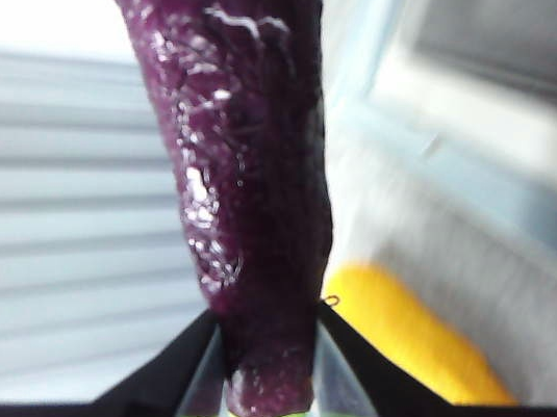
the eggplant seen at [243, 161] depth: 0.089m
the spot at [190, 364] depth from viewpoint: 0.092m
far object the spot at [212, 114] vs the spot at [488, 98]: the spot at [488, 98]
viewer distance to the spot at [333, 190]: 0.347m
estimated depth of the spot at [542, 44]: 0.202m
